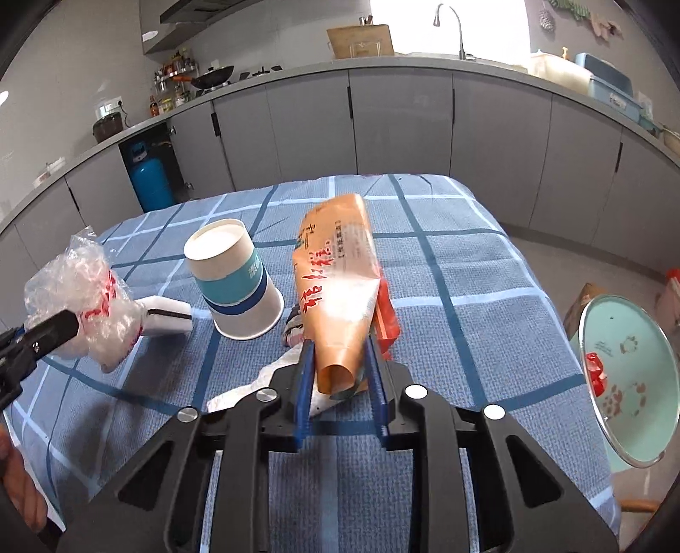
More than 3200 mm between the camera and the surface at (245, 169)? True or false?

false

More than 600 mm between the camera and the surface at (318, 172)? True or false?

true

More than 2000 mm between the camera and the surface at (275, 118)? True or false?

false

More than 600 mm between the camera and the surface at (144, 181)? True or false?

true

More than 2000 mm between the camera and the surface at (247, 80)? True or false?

false

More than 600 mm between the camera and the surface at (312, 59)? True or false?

true

